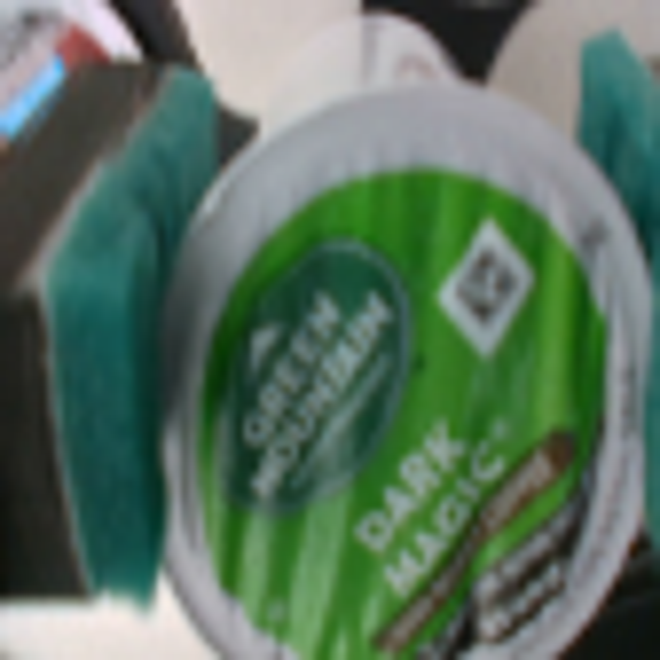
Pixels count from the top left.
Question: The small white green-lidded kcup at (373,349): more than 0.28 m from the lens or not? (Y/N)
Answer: N

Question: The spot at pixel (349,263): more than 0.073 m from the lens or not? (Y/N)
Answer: Y

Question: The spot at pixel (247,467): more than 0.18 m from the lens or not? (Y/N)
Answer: N

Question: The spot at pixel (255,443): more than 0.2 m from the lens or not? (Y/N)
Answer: N

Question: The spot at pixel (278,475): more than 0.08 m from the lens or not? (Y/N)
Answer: Y

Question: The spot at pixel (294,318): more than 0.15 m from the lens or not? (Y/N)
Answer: N

